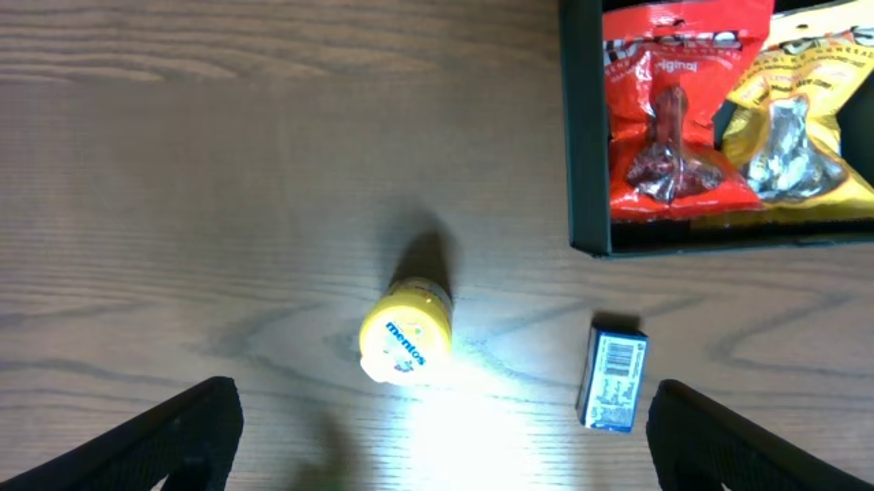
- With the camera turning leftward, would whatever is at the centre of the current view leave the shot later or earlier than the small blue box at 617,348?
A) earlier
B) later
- B)
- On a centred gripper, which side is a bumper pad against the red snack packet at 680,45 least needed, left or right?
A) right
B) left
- B)
